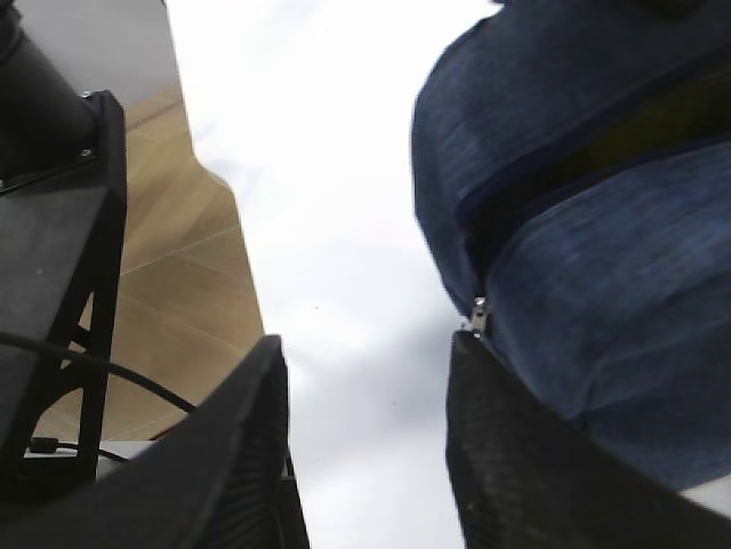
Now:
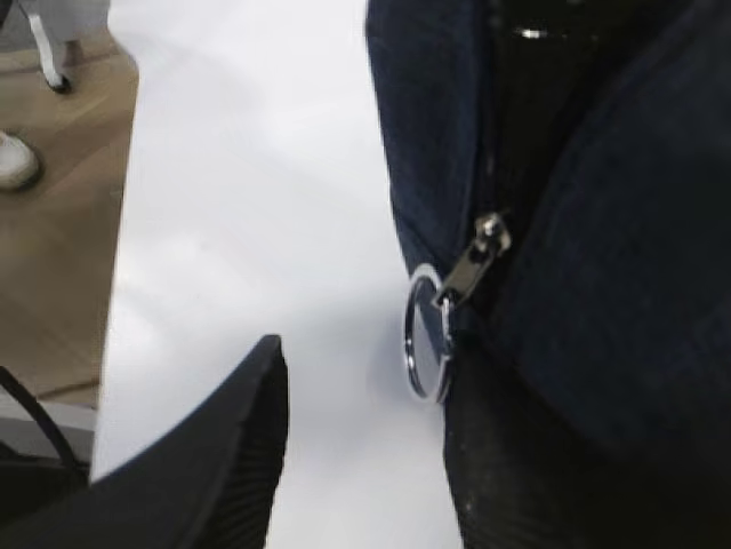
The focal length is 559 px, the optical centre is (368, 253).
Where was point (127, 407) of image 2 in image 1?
hidden
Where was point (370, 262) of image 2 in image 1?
[387, 292]
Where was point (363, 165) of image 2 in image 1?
[365, 225]
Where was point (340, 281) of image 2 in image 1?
[372, 309]
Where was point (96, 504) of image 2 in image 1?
on the gripper
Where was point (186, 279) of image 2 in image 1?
[277, 330]
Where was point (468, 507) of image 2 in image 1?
on the gripper
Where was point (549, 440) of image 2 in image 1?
on the gripper
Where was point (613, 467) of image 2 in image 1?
on the gripper
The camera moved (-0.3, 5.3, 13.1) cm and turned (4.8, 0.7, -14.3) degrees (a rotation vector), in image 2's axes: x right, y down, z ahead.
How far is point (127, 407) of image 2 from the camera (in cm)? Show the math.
Match in image 1: hidden, so can't triangulate
Depth by eye ≈ 20.2 cm
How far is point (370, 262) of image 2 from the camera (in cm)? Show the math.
Match in image 1: (387, 292)
Lens distortion: small
With the camera's turn undone = (387, 292) rotated by (-4.8, -0.7, 14.3) degrees = (364, 342)
Shift in y = 342 - 262 = 80 px
Pixels from centre = 342 - 253 = 89 px
Depth = (focal length · move down - pixels from centre · move ahead) / shift = (559 · 5.3 - 89 · 13.1) / 80 = (2962.7 - 1165.9) / 80 = 1796.8 / 80 = 22.5 cm
